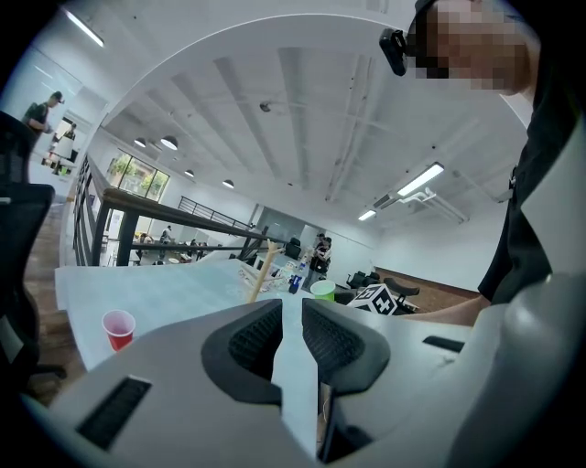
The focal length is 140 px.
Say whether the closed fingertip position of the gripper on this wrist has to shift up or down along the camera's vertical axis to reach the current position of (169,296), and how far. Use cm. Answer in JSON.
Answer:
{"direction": "down", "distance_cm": 19.4}

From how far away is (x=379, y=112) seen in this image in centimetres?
174.4

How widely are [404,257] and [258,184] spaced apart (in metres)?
6.907

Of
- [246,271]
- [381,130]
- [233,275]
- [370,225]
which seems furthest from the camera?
[370,225]

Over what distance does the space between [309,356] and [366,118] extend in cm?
309.4

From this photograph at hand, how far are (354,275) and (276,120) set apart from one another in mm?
6110

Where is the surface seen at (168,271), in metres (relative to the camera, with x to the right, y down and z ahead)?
(-0.601, 0.198, 0.530)

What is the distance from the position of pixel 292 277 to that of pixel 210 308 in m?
0.649

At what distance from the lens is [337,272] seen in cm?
582.1

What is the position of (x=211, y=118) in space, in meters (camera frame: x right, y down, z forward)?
(-2.568, -3.603, 3.334)

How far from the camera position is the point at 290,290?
1.011 m

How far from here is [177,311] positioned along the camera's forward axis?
0.348 m

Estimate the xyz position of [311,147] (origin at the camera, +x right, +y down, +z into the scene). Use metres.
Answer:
(0.598, -2.445, 3.697)

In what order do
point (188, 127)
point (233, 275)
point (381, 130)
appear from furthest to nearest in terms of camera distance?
point (188, 127) → point (381, 130) → point (233, 275)

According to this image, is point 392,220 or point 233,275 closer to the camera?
point 233,275

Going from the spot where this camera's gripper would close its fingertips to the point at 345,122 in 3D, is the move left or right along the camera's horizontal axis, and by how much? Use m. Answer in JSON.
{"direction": "right", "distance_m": 1.033}

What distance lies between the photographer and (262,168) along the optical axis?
6.126 m

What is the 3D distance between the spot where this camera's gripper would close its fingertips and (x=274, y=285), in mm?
953

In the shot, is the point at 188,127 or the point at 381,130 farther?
the point at 188,127

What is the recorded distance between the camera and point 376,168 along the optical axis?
123.50 inches

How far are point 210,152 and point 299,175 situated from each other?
4.288m

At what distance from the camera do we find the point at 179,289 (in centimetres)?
46.3

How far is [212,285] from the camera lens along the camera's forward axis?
63.5 cm

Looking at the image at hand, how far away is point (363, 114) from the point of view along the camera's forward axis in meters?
1.806

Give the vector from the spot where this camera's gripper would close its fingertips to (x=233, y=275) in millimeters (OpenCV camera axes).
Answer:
(-402, 252, 763)

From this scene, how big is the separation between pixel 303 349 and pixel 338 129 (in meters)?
3.660

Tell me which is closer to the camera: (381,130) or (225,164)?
(381,130)
